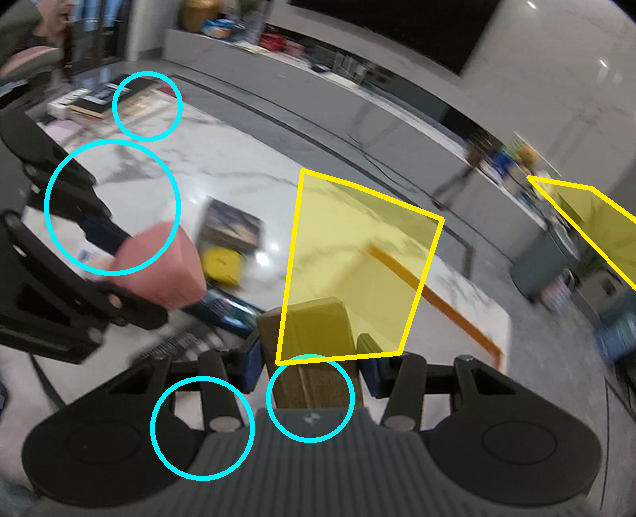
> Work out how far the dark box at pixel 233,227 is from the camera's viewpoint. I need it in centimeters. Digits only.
38.9
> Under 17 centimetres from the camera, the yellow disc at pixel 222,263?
No.
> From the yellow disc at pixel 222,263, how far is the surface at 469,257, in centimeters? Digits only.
137.3
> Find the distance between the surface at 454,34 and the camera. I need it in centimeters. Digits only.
110.4
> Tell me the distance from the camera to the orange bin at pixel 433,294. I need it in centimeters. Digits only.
32.2
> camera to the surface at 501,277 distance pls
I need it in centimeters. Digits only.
139.5
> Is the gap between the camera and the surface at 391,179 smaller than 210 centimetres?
Yes.
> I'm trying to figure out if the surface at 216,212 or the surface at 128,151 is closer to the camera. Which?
surface at 216,212
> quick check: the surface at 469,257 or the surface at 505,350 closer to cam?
surface at 505,350
